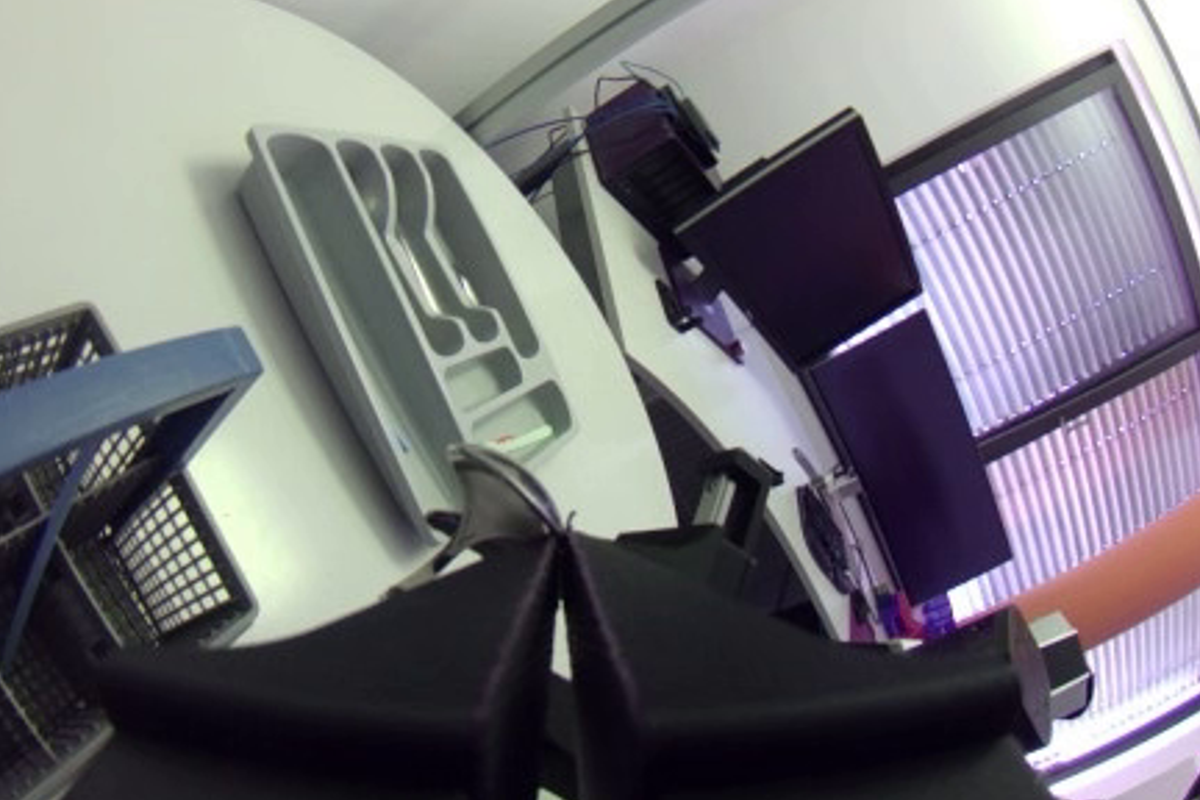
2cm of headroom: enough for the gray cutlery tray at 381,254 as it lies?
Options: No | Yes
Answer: No
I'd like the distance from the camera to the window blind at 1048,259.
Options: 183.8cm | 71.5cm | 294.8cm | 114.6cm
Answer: 183.8cm
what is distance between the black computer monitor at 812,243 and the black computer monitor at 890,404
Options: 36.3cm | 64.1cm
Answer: 64.1cm
